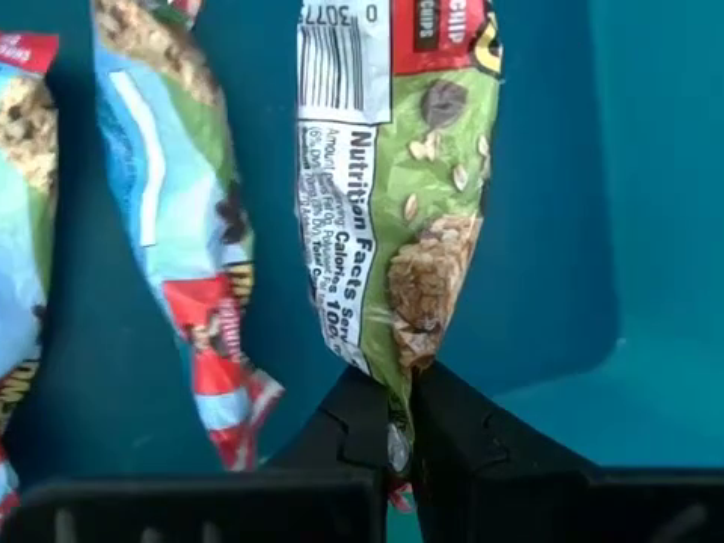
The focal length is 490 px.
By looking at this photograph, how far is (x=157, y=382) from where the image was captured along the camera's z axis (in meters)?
0.148

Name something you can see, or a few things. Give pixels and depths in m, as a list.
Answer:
- green-and-white foil-wrapped granola bar (404, 196): 0.078 m

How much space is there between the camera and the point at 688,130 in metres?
0.141

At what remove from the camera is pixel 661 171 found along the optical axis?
15.3 centimetres

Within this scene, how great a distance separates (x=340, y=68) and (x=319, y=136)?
0.011m

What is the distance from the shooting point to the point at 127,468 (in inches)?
5.87

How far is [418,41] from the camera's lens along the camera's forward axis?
7.3 cm

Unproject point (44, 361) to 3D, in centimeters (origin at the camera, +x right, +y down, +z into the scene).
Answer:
(-9.5, 2.7, 14.0)

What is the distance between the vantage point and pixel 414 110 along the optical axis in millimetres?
76

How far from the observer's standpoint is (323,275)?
0.084 metres

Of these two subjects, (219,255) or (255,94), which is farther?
(255,94)

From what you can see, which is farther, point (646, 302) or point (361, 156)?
point (646, 302)

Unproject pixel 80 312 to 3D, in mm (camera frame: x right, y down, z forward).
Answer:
(-84, 12, 141)

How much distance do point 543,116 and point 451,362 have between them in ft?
0.286

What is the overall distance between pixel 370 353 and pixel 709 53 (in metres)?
0.124

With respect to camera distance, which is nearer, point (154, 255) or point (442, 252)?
point (442, 252)

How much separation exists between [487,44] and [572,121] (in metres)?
0.105

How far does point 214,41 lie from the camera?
0.454 ft
